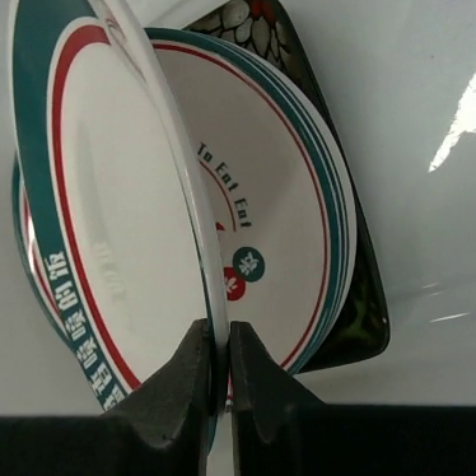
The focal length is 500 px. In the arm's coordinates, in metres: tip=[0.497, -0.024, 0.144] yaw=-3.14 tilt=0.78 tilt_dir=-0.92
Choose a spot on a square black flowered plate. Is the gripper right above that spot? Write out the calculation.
Square black flowered plate: at (252, 21)
Spot straight below the gripper: (328, 264)
Gap right in the picture ≈ -0.052 m
Gap up in the picture ≈ 0.114 m
Picture right, in the arm's axes = (cos(yaw), sin(yaw)) = (cos(-3.14), sin(-3.14)) = (-1.000, -0.002)
Picture up, in the arm's axes = (-sin(yaw), cos(yaw)) = (0.002, -1.000)
Move = gap right × picture right + gap up × picture up = -0.052 × (-1.000, -0.002) + 0.114 × (0.002, -1.000) = (0.052, -0.114) m
New position = tip + move = (0.497, -0.024) + (0.052, -0.114) = (0.549, -0.138) m
Distance to move = √(0.052² + (-0.114)²) = 0.125 m
Lined up (within 0.02 m)? 0.125 ≥ 0.02, so no
